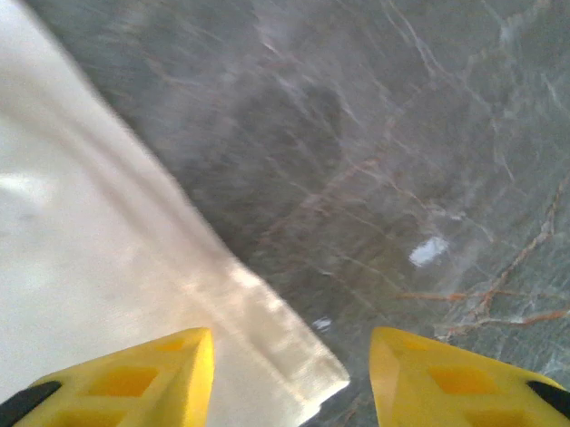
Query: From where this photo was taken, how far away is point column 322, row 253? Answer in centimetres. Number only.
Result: 10.5
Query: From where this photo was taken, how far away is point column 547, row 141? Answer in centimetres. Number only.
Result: 9.8
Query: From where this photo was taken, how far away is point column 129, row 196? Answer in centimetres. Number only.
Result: 10.1
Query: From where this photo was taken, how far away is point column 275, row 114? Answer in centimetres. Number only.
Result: 9.6
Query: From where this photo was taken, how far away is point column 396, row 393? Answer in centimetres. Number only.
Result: 7.3
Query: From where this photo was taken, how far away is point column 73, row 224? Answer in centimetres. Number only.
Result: 10.3
